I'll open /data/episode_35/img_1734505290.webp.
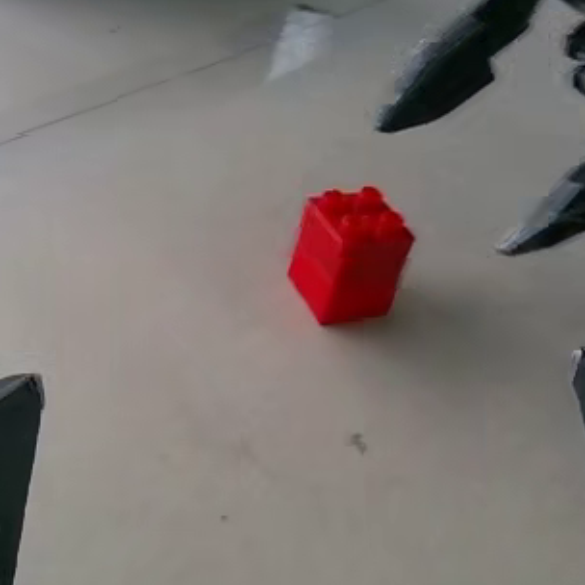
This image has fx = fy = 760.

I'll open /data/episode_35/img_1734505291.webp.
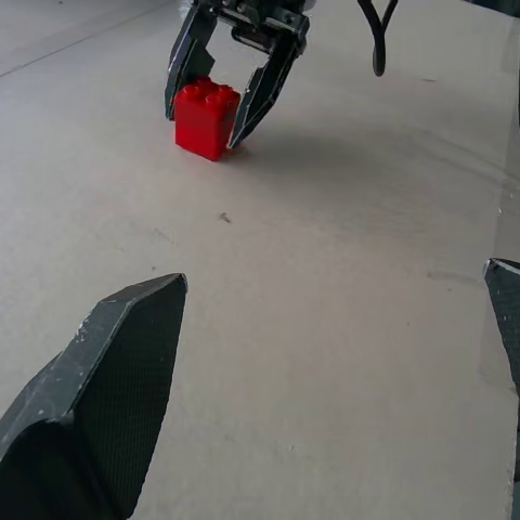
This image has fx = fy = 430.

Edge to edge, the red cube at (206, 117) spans 36 millimeters.
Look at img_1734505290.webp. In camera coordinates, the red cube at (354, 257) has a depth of 262 millimeters.
